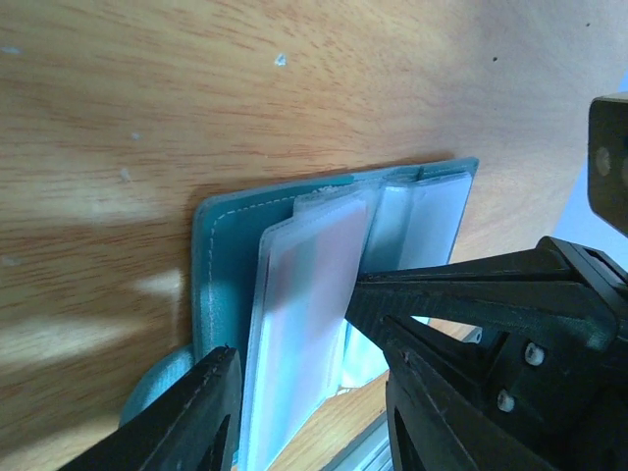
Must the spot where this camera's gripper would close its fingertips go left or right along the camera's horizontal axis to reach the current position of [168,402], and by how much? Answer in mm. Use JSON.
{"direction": "left", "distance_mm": 25}

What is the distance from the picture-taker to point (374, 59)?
0.375 feet

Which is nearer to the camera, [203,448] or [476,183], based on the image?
[203,448]

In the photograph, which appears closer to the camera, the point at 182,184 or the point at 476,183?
the point at 182,184

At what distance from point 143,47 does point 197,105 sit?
0.048 ft

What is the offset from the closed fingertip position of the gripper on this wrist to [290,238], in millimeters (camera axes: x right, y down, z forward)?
(-6, -32, 2)

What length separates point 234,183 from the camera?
0.093m

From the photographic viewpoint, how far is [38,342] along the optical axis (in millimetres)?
72

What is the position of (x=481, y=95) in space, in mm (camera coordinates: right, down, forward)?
(83, -67, 185)

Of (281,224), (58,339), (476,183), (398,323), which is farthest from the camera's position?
(476,183)

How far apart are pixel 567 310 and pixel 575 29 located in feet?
0.813

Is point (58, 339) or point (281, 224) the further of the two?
point (281, 224)

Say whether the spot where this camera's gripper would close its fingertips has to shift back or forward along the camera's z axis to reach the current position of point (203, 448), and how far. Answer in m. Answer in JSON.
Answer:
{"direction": "back", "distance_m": 0.019}

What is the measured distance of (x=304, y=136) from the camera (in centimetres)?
10.5

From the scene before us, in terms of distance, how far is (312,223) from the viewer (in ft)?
0.340

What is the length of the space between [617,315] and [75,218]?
0.138 m

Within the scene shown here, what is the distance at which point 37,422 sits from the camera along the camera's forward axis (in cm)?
7.8

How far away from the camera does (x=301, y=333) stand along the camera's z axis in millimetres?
119

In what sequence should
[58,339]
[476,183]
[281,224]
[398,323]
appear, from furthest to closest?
[476,183] > [398,323] > [281,224] > [58,339]

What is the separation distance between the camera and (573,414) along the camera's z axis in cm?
11.6

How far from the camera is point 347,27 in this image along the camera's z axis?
0.101m

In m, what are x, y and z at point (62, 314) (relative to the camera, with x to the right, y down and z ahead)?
(-0.048, 0.016, 0.074)

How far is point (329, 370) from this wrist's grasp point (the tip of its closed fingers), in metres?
0.060

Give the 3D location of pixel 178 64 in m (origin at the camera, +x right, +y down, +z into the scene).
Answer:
(-0.025, -0.032, 0.072)

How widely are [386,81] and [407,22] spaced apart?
0.019 metres
